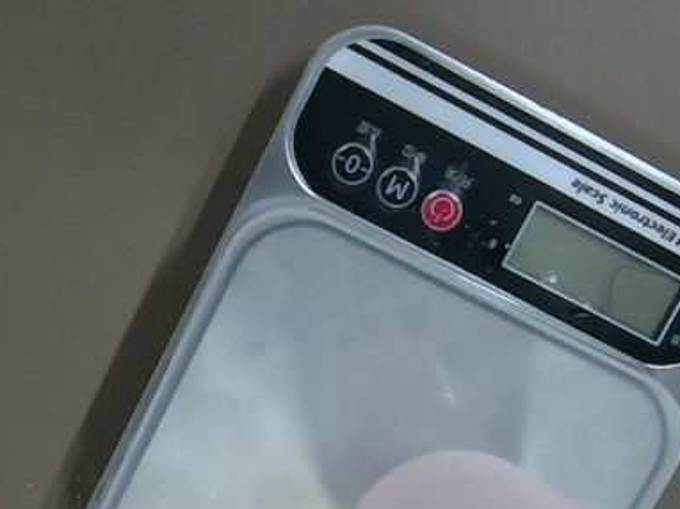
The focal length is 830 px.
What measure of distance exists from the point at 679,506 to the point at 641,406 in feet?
0.23

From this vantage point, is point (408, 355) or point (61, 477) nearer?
point (408, 355)

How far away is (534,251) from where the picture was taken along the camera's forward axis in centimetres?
24.4

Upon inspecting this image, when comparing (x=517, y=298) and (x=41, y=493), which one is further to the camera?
(x=41, y=493)

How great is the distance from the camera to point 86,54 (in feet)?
0.80

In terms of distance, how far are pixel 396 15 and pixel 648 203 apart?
9.2 centimetres

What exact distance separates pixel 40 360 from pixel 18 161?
6.3 centimetres

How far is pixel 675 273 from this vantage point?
250mm

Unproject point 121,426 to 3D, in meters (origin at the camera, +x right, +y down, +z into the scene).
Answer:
(-0.070, 0.055, 0.262)

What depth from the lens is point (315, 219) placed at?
0.722 ft

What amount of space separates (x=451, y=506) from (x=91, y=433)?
13.1 centimetres

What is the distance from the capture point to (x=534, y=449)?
0.23 metres

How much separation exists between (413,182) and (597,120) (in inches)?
2.64

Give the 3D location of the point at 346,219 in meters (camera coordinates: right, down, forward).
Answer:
(0.002, -0.009, 0.225)

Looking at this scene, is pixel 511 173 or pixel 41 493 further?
pixel 41 493

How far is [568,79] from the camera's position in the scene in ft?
0.85

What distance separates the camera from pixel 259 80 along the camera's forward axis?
250mm

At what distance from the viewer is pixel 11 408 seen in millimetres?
258

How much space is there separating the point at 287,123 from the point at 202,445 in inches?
3.64

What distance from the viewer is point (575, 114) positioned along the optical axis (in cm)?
26.1

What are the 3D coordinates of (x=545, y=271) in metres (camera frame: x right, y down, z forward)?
(0.060, 0.005, 0.245)
